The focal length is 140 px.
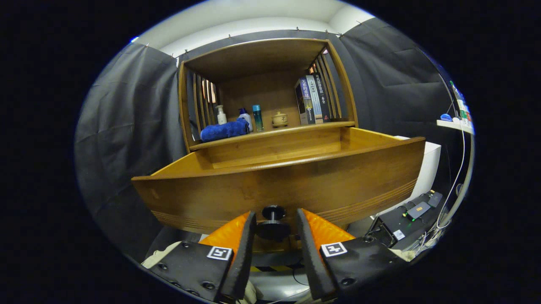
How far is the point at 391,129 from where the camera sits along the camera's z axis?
84.8 centimetres

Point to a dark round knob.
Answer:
[273, 222]

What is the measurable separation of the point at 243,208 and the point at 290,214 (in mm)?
61

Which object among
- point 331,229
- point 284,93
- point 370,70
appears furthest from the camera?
point 370,70

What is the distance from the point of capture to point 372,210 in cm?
16.5

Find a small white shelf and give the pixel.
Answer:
[454, 124]

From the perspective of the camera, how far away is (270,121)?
2.387ft

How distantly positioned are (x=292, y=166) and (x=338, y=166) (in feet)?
0.173

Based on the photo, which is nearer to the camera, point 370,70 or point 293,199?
point 293,199

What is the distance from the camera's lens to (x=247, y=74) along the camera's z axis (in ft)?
2.019

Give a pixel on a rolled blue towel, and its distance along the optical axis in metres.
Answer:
(223,130), 0.449 metres

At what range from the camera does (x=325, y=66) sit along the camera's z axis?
42.3 centimetres

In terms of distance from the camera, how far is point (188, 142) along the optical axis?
0.391 m

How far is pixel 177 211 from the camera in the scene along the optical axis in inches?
6.67

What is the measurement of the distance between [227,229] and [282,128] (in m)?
0.350

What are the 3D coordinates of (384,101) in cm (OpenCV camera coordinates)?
(96.0, -56.7, 81.8)

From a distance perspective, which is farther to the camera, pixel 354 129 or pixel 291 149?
pixel 291 149

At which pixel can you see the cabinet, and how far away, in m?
(270, 84), 0.668 m

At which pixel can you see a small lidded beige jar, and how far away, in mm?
(280,119), 640 mm

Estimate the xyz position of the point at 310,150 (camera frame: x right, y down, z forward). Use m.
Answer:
(0.128, -0.029, 0.485)

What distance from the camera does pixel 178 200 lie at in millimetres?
162

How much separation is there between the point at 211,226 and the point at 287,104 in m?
0.715

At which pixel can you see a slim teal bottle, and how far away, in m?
(258,117), 0.652 m
